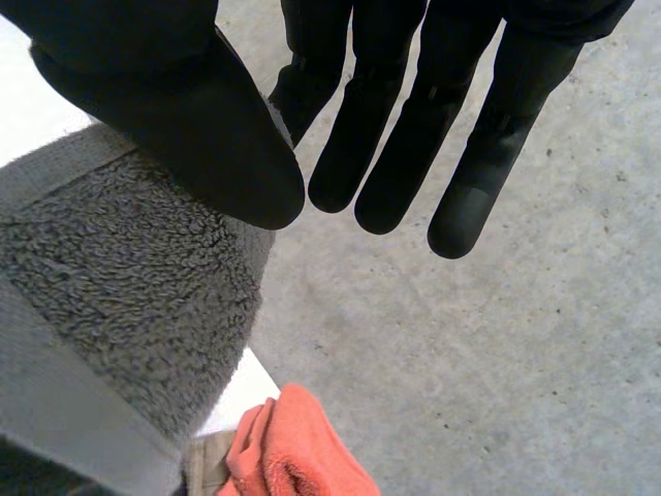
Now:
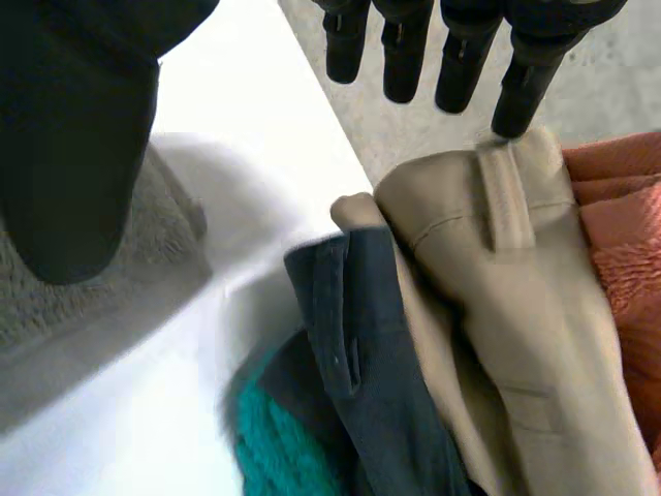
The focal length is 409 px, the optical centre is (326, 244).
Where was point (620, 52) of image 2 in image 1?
[397, 266]
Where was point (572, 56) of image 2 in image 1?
[371, 270]
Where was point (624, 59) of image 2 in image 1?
[400, 270]
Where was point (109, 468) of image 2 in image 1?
out of view
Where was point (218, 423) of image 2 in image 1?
out of view
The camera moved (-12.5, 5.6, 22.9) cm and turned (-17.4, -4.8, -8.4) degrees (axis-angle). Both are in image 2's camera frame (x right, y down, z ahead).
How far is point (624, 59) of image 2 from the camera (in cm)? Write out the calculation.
In image 1: (400, 270)
Lens distortion: small
Corrected for the turn = (400, 270) rotated by (17.4, 4.8, 8.4) degrees = (443, 157)
Shift in x = 443 - 624 = -181 px
Pixels from centre = 443 - 326 = 117 px
Depth = (focal length * move right - pixels from centre * move ahead) / shift = (409 * (-12.5) - 117 * 22.9) / (-181) = (-5112.5 - 2679.3) / (-181) = -7791.8 / (-181) = 43.0 cm
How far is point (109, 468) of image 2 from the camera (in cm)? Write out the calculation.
In image 1: out of view, so can't triangulate
Depth by eye ≈ 12.9 cm
